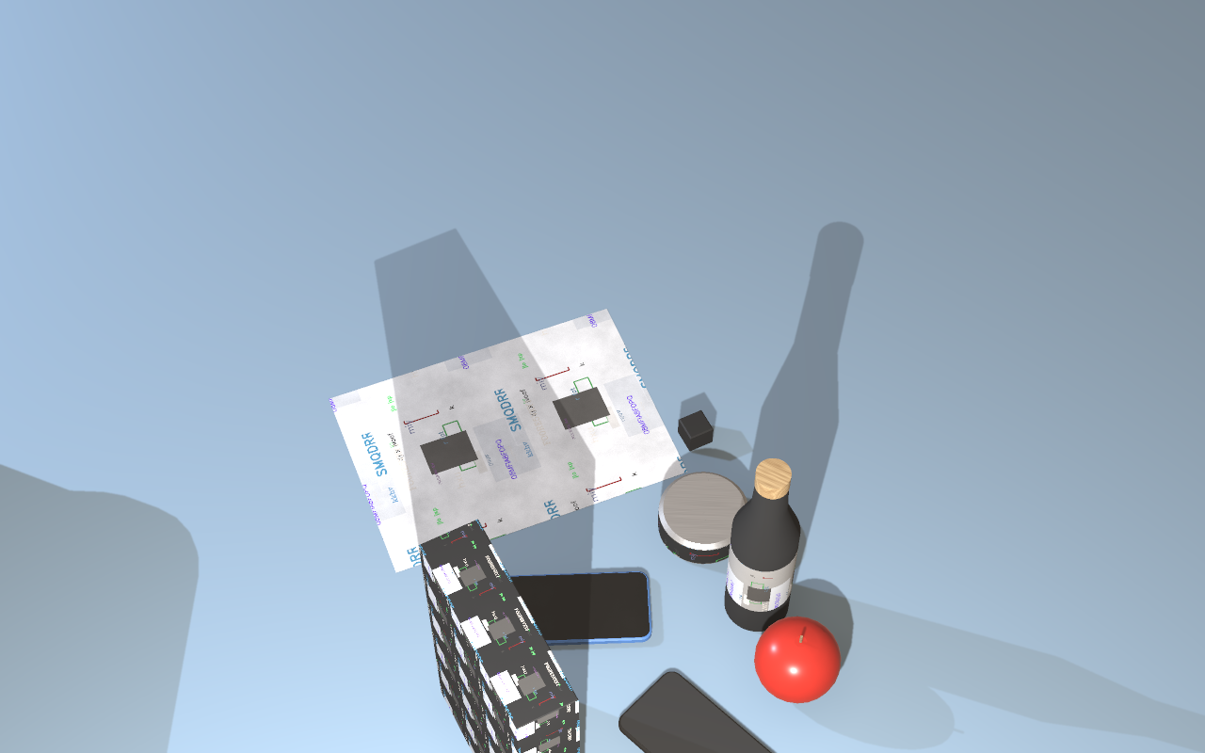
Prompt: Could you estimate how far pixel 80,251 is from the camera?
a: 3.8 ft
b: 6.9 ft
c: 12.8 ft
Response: b: 6.9 ft

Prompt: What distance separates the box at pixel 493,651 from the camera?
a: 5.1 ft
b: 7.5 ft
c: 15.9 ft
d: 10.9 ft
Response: a: 5.1 ft

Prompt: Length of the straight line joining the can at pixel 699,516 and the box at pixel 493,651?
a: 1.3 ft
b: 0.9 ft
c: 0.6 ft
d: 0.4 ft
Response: a: 1.3 ft

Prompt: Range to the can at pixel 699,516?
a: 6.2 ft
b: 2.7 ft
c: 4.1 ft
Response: a: 6.2 ft

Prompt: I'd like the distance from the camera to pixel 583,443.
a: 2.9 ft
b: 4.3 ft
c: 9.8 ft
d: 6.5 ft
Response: d: 6.5 ft

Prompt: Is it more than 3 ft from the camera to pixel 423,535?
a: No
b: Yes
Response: b: Yes

